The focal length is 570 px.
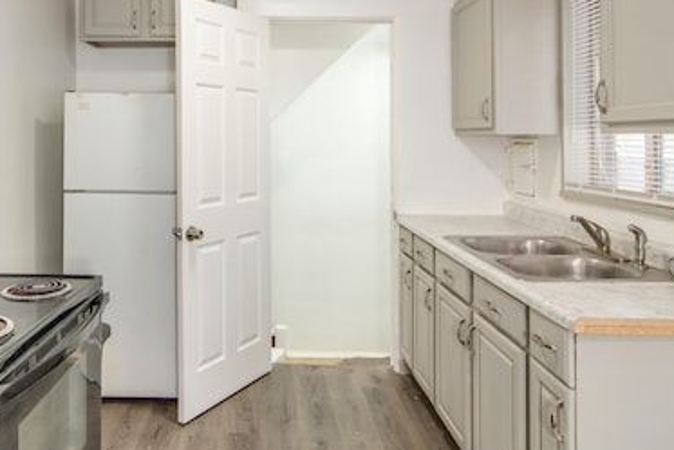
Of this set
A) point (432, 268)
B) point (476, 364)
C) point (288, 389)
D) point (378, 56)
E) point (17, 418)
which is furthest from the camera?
point (378, 56)

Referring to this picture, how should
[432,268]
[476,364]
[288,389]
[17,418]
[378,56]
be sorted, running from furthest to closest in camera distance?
[378,56]
[288,389]
[432,268]
[476,364]
[17,418]

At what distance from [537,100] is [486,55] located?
0.32 meters

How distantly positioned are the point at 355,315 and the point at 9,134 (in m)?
2.60

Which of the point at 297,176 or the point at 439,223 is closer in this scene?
the point at 439,223

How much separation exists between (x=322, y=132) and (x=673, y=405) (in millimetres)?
2828

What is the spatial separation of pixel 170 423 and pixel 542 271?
5.95ft

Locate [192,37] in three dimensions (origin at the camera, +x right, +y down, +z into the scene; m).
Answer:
(-0.69, -0.90, 2.59)

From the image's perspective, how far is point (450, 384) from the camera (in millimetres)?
2529

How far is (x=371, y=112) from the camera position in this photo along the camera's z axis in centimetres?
406

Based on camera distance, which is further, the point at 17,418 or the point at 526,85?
the point at 526,85

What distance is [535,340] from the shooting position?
5.80ft

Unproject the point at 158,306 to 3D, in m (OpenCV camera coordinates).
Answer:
(-0.92, 0.41, 2.88)

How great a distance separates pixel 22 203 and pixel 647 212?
8.79ft

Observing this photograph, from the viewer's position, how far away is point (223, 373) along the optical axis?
2969mm

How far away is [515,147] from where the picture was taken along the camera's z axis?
329 centimetres

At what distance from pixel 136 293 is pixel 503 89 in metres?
2.06

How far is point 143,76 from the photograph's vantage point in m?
3.41

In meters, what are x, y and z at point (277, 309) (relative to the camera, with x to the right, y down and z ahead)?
(-0.45, 0.60, 4.17)

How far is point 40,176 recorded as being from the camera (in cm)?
279

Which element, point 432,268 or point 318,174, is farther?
point 318,174

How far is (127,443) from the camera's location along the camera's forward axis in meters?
2.56

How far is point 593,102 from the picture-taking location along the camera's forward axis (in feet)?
8.64
